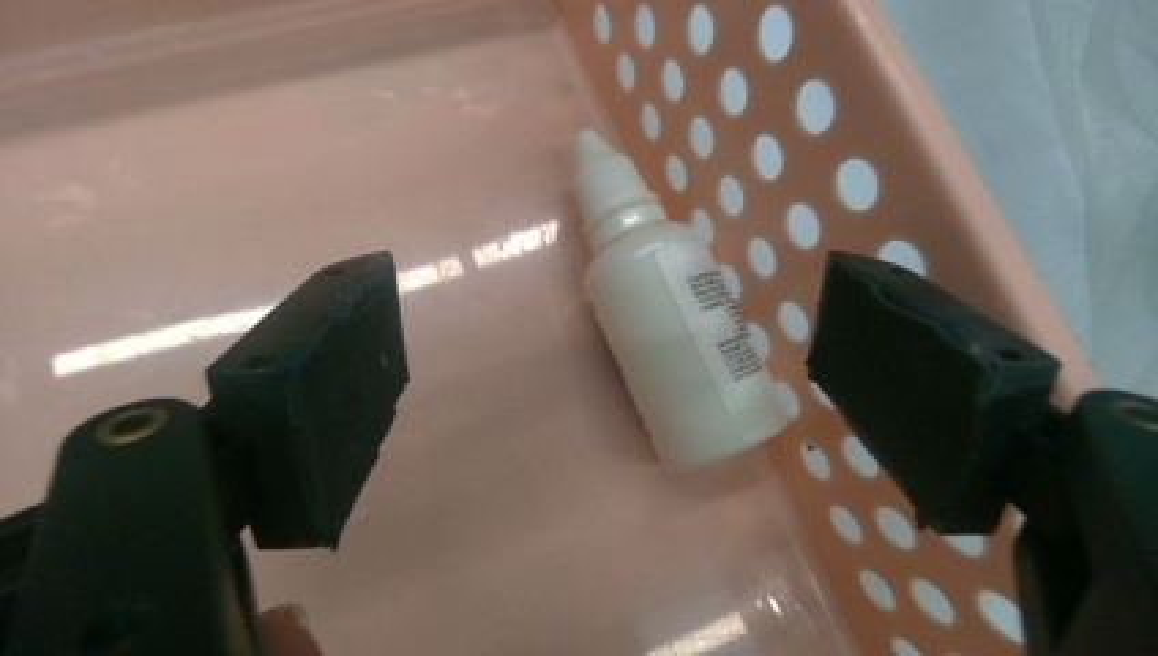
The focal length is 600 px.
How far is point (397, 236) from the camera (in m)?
0.150
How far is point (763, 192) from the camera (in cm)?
11.8
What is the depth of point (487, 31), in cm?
16.8
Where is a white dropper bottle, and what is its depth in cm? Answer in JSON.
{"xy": [681, 345], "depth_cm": 12.5}
